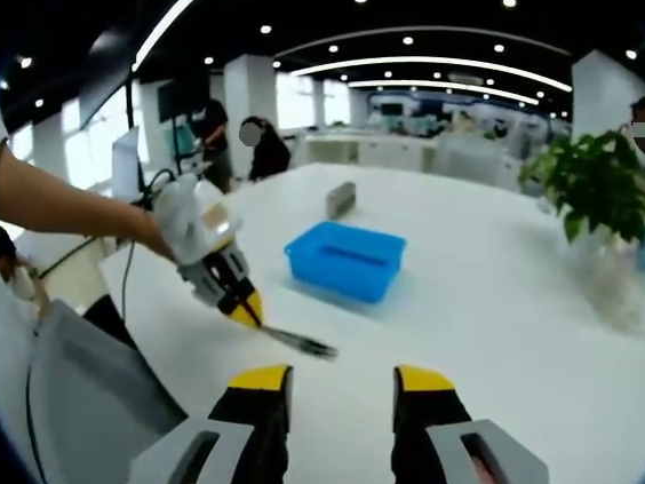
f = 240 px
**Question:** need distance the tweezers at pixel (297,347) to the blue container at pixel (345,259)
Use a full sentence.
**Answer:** A string stretched from the tweezers at pixel (297,347) to the blue container at pixel (345,259) would measure 203 mm.

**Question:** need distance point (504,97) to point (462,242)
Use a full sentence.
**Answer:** A string stretched from point (504,97) to point (462,242) would measure 5472 mm.

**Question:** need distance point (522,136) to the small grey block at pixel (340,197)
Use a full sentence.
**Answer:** A string stretched from point (522,136) to the small grey block at pixel (340,197) would measure 3137 mm.

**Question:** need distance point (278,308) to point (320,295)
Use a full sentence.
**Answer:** A string stretched from point (278,308) to point (320,295) would measure 67 mm.

